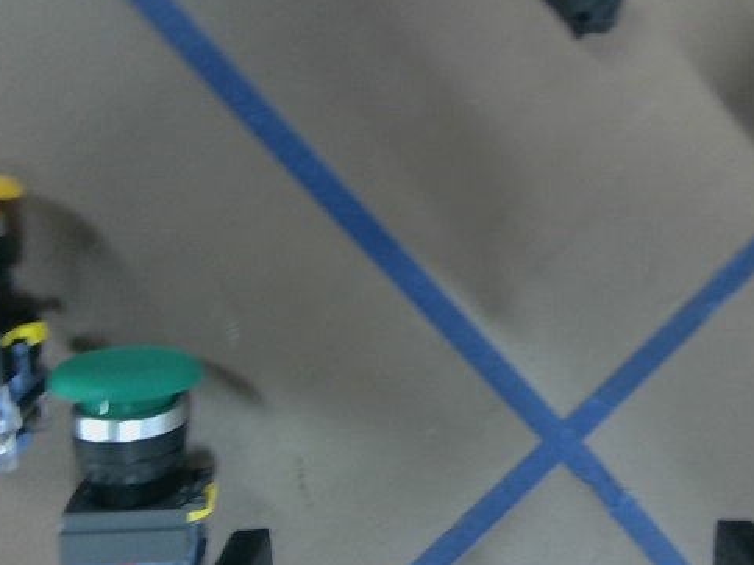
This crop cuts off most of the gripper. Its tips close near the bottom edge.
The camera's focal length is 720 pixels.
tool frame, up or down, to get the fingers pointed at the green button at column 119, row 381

up

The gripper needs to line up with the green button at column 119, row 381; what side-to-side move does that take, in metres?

0.093 m left

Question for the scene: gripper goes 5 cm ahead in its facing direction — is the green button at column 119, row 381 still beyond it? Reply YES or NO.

NO

